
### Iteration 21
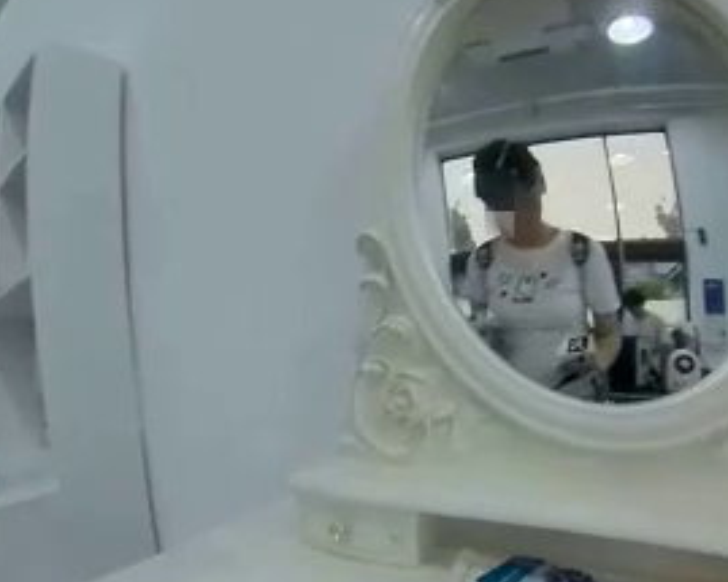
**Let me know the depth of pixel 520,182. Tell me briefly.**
Roughly 54.8 centimetres from the viewpoint.


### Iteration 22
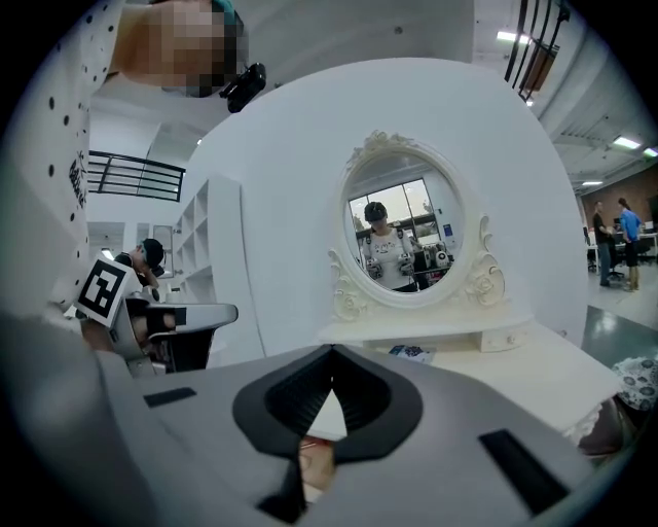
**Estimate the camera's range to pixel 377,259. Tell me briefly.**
Approximately 59.8 centimetres.

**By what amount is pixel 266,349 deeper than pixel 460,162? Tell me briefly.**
56.6 centimetres, approximately.

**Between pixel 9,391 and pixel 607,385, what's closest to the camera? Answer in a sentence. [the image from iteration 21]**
The closer one is pixel 607,385.

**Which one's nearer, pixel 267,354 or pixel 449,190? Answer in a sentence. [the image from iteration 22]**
It looks like pixel 449,190 is nearer.

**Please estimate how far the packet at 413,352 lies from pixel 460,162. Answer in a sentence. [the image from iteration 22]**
They're about 70.0 centimetres apart.

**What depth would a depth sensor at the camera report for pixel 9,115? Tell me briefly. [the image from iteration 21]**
Roughly 97.8 centimetres.

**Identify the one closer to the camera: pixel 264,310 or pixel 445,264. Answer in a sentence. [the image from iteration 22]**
Pixel 445,264 is closer to the camera.

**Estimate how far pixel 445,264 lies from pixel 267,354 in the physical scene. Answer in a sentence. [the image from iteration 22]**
I get 117.4 centimetres.

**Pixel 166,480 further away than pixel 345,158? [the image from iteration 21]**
Yes.

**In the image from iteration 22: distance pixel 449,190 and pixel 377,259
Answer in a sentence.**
I get 38.4 centimetres.

